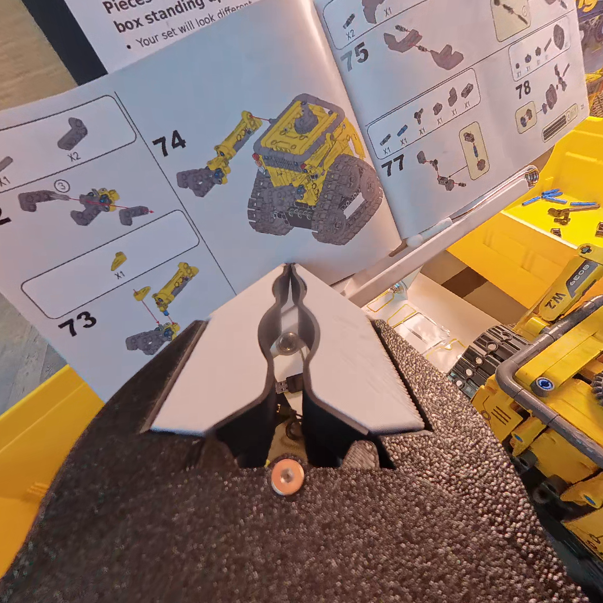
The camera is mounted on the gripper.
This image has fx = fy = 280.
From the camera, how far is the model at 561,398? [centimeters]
Approximately 15 centimeters
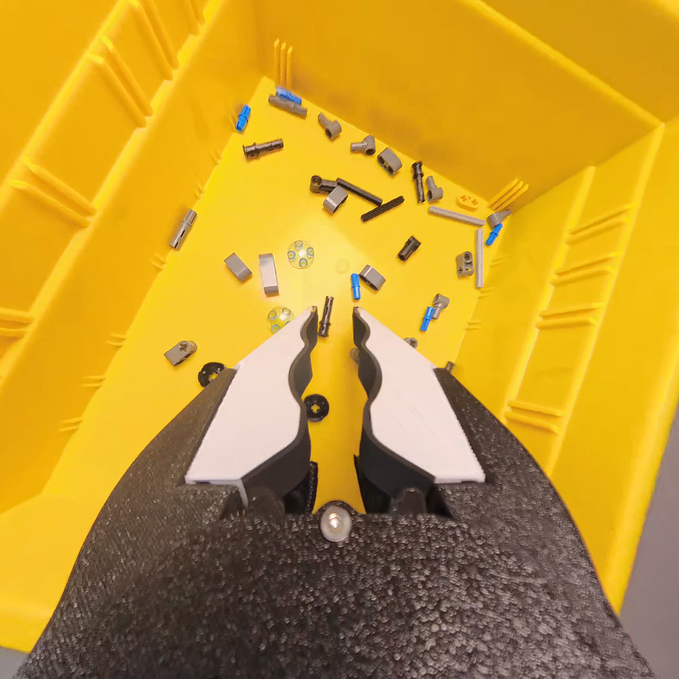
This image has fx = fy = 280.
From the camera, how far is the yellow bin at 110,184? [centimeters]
Approximately 11 centimeters
